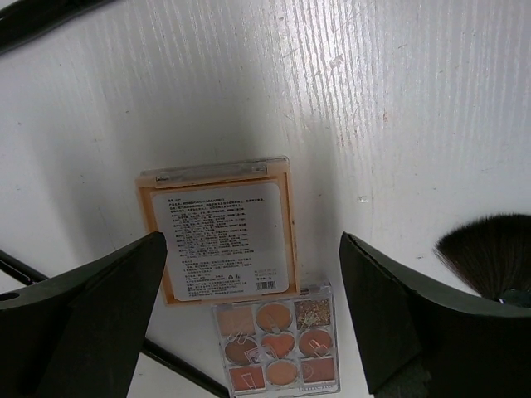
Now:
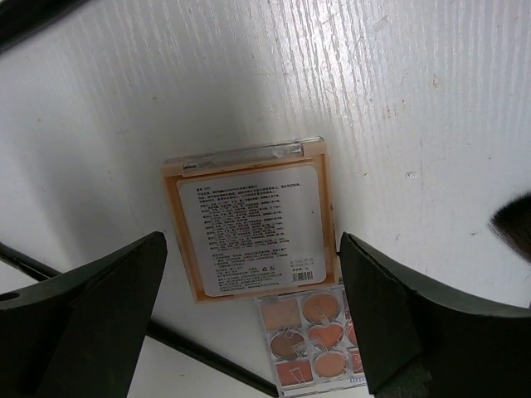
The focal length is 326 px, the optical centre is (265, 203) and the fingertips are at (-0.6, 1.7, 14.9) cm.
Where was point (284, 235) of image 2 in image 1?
[248, 245]
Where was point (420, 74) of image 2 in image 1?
[371, 108]
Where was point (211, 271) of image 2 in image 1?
[180, 277]
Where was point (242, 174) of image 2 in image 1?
[211, 188]
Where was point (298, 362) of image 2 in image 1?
[250, 368]
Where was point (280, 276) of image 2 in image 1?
[244, 284]
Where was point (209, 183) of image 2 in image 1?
[180, 195]
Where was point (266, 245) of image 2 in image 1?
[232, 254]
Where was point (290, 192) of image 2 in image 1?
[254, 206]
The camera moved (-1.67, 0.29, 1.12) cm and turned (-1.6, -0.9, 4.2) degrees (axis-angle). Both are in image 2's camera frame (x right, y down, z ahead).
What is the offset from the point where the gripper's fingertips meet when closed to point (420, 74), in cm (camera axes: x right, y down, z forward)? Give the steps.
In image 1: (371, 108)
Lens distortion: small
Without the rotation = (371, 108) rotated by (1.6, 0.9, -4.2) degrees = (370, 90)
Shift in x = 370 − 420 = -50 px
Pixels from centre = 370 − 265 = 105 px
Depth = (focal length × move right − pixels from centre × move ahead) / shift = (326 × (-1.67) − 105 × 1.12) / (-50) = (-544.42 − 117.6) / (-50) = -662.02 / (-50) = 13.2 cm
Right of the camera = (x − centre x) × depth / focal length = (420 − 265) × 13.2 / 326 = 6.3 cm
Down from the camera = (y − centre y) × depth / focal length = (74 − 203) × 13.2 / 326 = -5.2 cm
From the fingertips = (right, down, depth) − fingertips = (6.3, -5.2, 13.2) − (-0.6, 1.7, 14.9) = (6.9, -6.9, -1.7) cm
Would the fingertips close on that exact spot? no
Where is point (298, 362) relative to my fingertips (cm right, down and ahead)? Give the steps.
In image 1: (250, 368)
Lens distortion: small
Without the rotation = (250, 368) rotated by (1.6, 0.9, -4.2) degrees = (267, 357)
Shift in x = 267 − 298 = -31 px
Pixels from centre = 267 − 265 = 2 px
Depth = (focal length × move right − pixels from centre × move ahead) / shift = (326 × (-1.67) − 2 × 1.12) / (-31) = (-544.42 − 2.24) / (-31) = -546.66 / (-31) = 17.6 cm
Right of the camera = (x − centre x) × depth / focal length = (298 − 265) × 17.6 / 326 = 1.8 cm
Down from the camera = (y − centre y) × depth / focal length = (362 − 203) × 17.6 / 326 = 8.6 cm
From the fingertips = (right, down, depth) − fingertips = (1.8, 8.6, 17.6) − (-0.6, 1.7, 14.9) = (2.4, 6.9, 2.7) cm
Would the fingertips close on that exact spot? no
